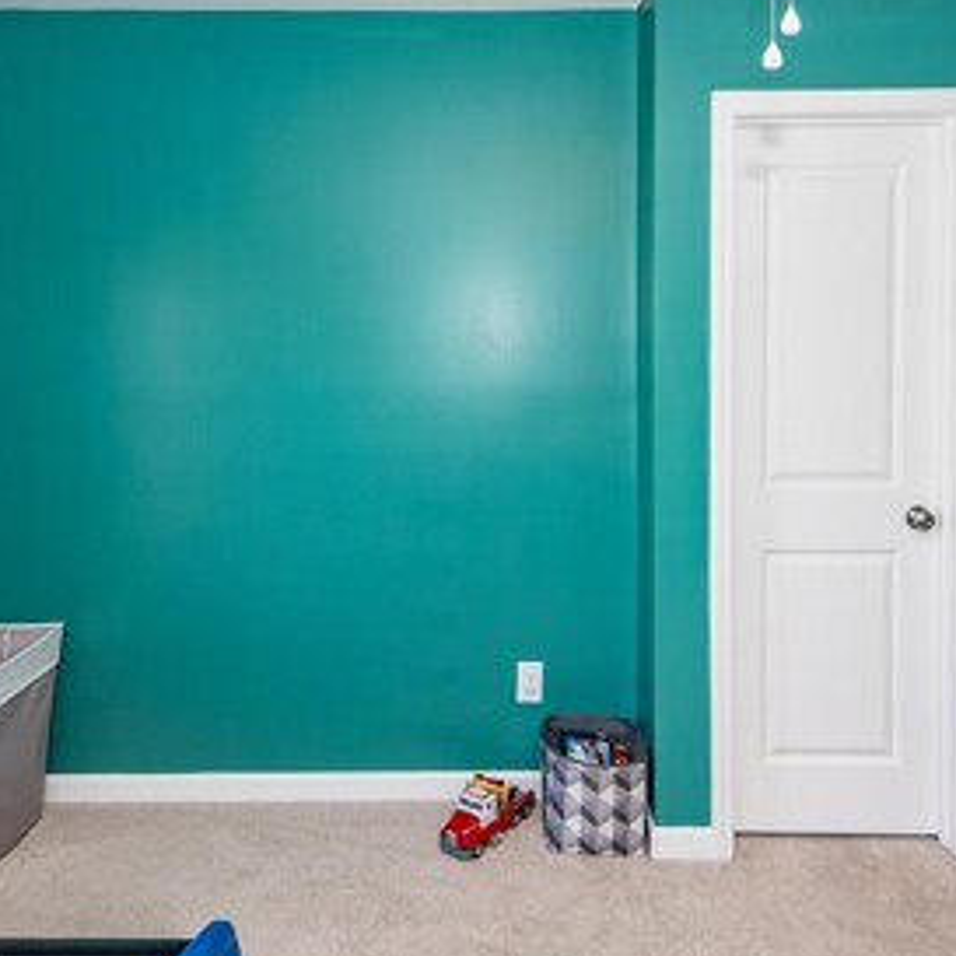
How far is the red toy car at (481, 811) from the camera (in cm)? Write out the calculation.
Opposite edges: (500, 775), (456, 858)
Physical size ≈ 27.2 cm
Apparent size = √((500 − 456)² + (858 − 775)²) = 94 px
Focal length ≈ 950 px
Depth = focal length × physical size / apparent size = 950 × 27.2 / 94 = 274.9 cm
